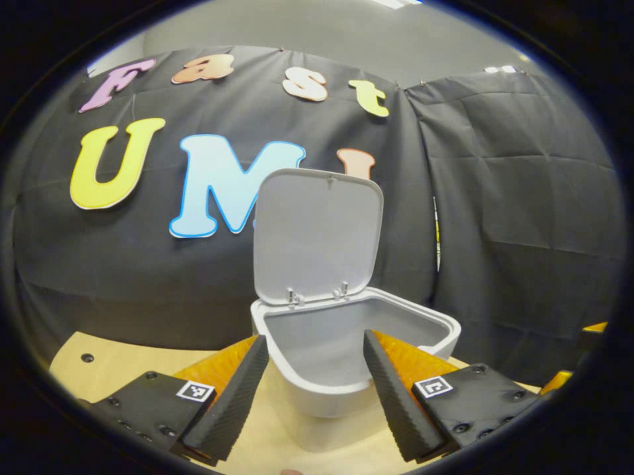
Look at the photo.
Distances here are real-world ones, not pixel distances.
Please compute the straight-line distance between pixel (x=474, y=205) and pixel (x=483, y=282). approx. 15.9 inches
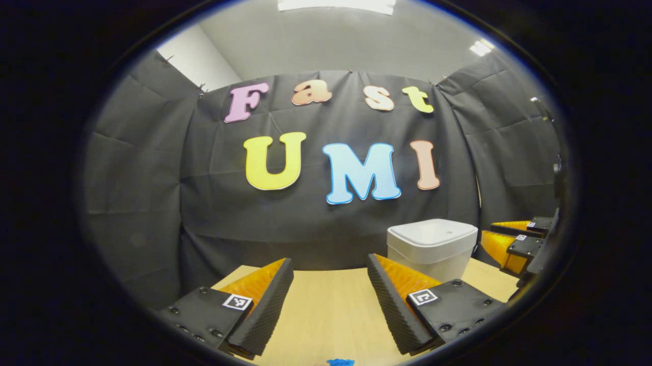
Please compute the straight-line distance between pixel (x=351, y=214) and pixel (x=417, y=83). approx. 50.3 inches
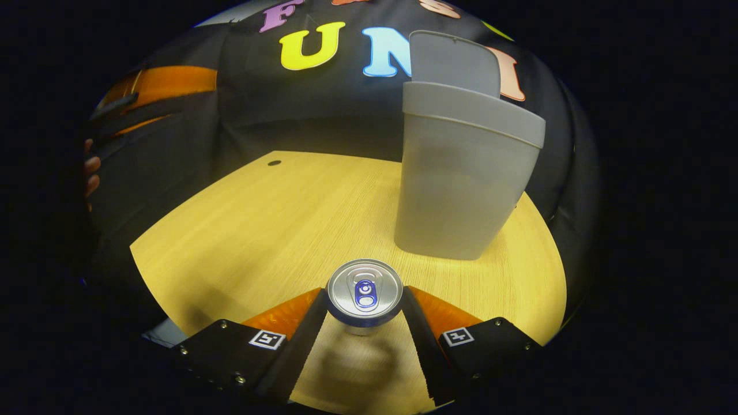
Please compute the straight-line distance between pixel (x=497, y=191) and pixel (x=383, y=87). approx. 21.8 inches
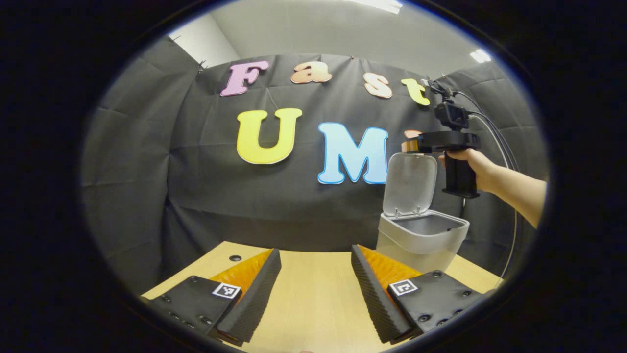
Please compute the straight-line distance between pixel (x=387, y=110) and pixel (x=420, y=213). approx. 25.7 inches
